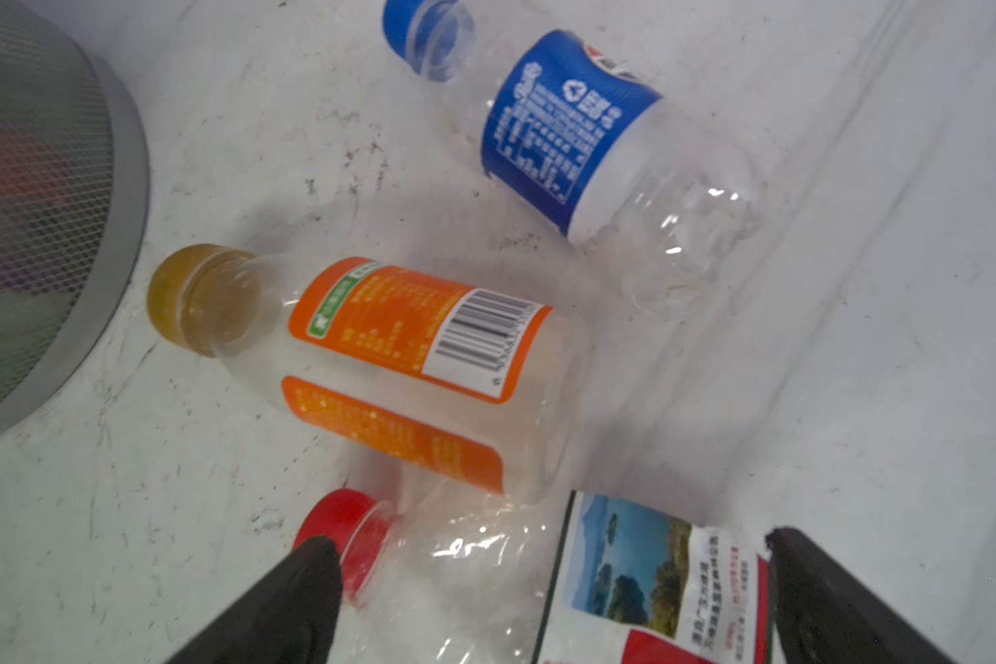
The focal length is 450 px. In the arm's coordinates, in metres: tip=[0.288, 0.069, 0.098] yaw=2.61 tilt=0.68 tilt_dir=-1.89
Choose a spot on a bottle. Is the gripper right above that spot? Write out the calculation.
Bottle: pixel (415, 363)
Spot straight below the gripper: (574, 493)
Offset right in the picture ≈ -0.042 m
Offset up in the picture ≈ 0.039 m
Picture right, in the arm's axes = (cos(yaw), sin(yaw)) = (cos(2.61), sin(2.61)) = (-0.862, 0.507)
Picture up, in the arm's axes = (-sin(yaw), cos(yaw)) = (-0.507, -0.862)
Move = offset right × picture right + offset up × picture up = -0.042 × (-0.862, 0.507) + 0.039 × (-0.507, -0.862) = (0.016, -0.055) m
Target = tip + move = (0.288, 0.069) + (0.016, -0.055) = (0.304, 0.014) m
Length of the move = √(0.016² + (-0.055)²) = 0.057 m
Lined up (within 0.02 m)? 0.057 ≥ 0.02, so no
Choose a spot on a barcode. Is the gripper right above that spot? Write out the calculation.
Barcode: pixel (477, 340)
Spot straight below the gripper: (574, 493)
Offset right in the picture ≈ -0.024 m
Offset up in the picture ≈ 0.045 m
Picture right, in the arm's axes = (cos(yaw), sin(yaw)) = (cos(2.61), sin(2.61)) = (-0.862, 0.507)
Picture up, in the arm's axes = (-sin(yaw), cos(yaw)) = (-0.507, -0.862)
Move = offset right × picture right + offset up × picture up = -0.024 × (-0.862, 0.507) + 0.045 × (-0.507, -0.862) = (-0.002, -0.051) m
Target = tip + move = (0.288, 0.069) + (-0.002, -0.051) = (0.286, 0.018) m
Length of the move = √((-0.002)² + (-0.051)²) = 0.051 m
Lined up (within 0.02 m)? 0.051 ≥ 0.02, so no
